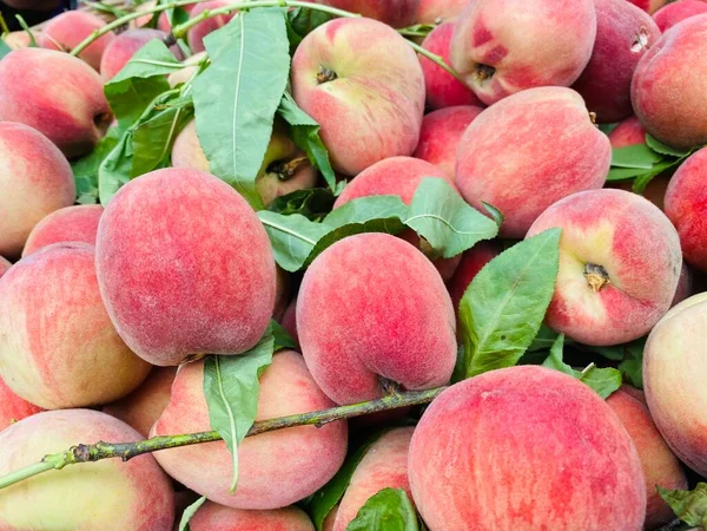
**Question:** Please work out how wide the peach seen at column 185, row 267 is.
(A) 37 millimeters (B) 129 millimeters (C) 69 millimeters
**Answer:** C

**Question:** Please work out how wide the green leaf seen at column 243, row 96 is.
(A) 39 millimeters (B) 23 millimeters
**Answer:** A

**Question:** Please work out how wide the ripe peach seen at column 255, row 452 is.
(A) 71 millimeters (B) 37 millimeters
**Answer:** A

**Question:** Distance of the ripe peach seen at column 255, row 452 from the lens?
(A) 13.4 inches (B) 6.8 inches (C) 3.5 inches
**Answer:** A

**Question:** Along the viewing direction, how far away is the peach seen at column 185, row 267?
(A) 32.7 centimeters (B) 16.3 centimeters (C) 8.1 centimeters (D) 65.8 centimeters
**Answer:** A

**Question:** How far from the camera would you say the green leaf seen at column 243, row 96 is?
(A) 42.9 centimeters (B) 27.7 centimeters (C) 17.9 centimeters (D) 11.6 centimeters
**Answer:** A

